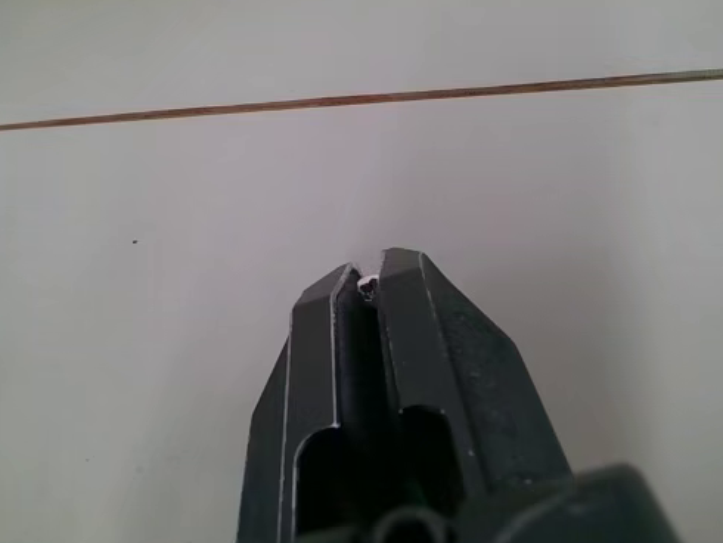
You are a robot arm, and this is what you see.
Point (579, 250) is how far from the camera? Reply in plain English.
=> The range from the camera to point (579, 250) is 12 centimeters.
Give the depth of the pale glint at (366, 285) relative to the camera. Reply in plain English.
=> Looking through the camera, the pale glint at (366, 285) is about 9 centimeters away.
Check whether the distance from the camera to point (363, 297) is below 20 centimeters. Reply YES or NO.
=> YES
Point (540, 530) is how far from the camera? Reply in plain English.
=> From the viewpoint of this photo, point (540, 530) is 5 centimeters away.
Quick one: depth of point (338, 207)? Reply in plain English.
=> The distance from the camera to point (338, 207) is 14 centimeters.
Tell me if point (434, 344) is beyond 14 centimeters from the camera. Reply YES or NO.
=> NO
